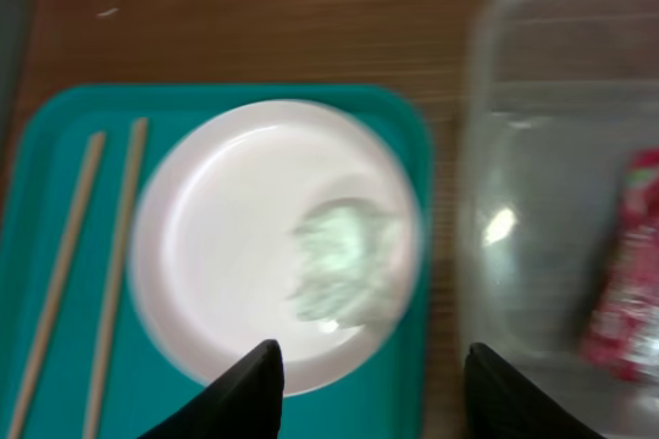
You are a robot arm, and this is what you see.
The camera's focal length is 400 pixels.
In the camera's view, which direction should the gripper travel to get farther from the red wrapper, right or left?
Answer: Left.
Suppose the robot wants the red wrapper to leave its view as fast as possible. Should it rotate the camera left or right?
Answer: Left.
